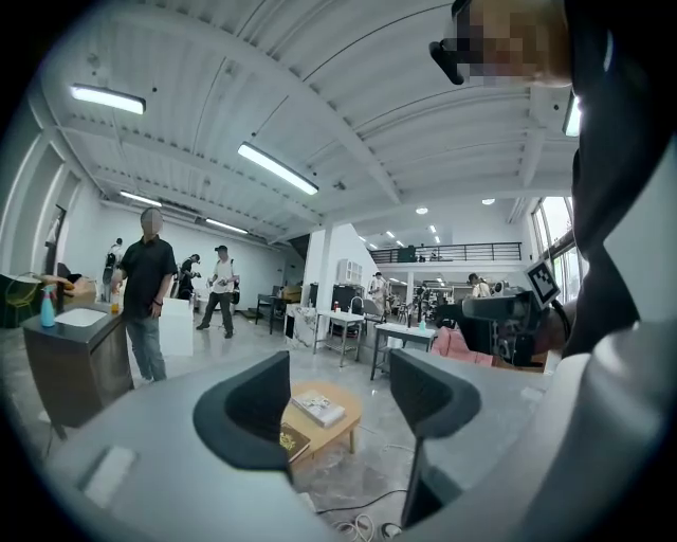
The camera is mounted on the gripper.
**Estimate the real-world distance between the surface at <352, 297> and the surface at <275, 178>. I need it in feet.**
8.5 feet

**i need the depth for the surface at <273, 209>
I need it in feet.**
11.3 feet

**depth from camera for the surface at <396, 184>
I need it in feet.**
7.3 feet

